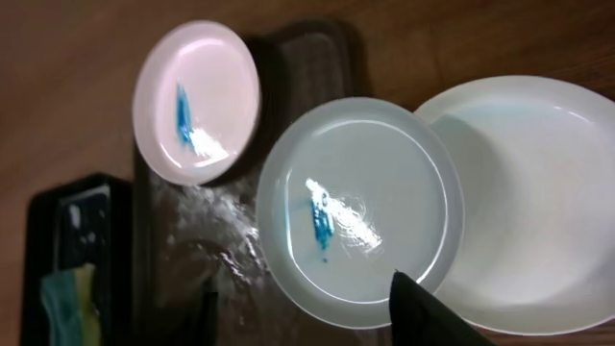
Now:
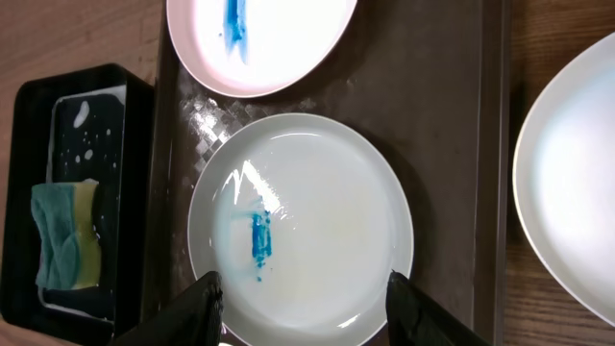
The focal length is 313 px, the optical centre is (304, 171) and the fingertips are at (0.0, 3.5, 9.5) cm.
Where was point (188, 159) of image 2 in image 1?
[162, 236]
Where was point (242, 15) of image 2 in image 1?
[189, 123]
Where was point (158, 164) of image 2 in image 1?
[140, 242]
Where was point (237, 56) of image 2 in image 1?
[189, 152]
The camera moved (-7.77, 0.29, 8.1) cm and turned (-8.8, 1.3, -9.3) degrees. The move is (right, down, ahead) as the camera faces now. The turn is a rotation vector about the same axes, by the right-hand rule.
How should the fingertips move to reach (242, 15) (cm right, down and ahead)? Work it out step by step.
Match in image 1: (189, 123)
Lens distortion: small
Corrected for the turn = (189, 123) rotated by (8.8, -1.3, 9.3) degrees = (190, 52)
Disparity in x = 190 − 242 = -52 px
Pixels from centre = 190 − 304 = -114 px
Depth = (focal length × move right − pixels from centre × move ahead) ÷ disparity = (313 × (-7.77) − (-114) × 8.1) ÷ (-52) = (-2432.01 − (-923.4)) ÷ (-52) = -1508.61 ÷ (-52) = 29.0 cm
Right of the camera ≈ -5.8 cm
Down from the camera ≈ -14.6 cm
Offset = (right, down, depth) − fingertips = (-5.8, -14.6, 29.0) − (0.0, 3.5, 9.5) = (-5.8, -18.1, 19.5) cm
Is that point where the fingertips would close? no
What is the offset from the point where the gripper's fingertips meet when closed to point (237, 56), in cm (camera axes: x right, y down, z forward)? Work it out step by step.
Match in image 1: (189, 152)
Lens distortion: small
Corrected for the turn = (189, 152) rotated by (8.8, -1.3, 9.3) degrees = (186, 83)
Disparity in x = 186 − 237 = -51 px
Pixels from centre = 186 − 304 = -118 px
Depth = (focal length × move right − pixels from centre × move ahead) ÷ disparity = (313 × (-7.77) − (-118) × 8.1) ÷ (-51) = (-2432.01 − (-955.8)) ÷ (-51) = -1476.21 ÷ (-51) = 28.9 cm
Right of the camera = (x − centre x) × depth ÷ focal length = (237 − 304) × 28.9 ÷ 313 = -6.2 cm
Down from the camera = (y − centre y) × depth ÷ focal length = (56 − 171) × 28.9 ÷ 313 = -10.6 cm
Offset = (right, down, depth) − fingertips = (-6.2, -10.6, 28.9) − (0.0, 3.5, 9.5) = (-6.2, -14.1, 19.4) cm
Is that point where the fingertips would close? no
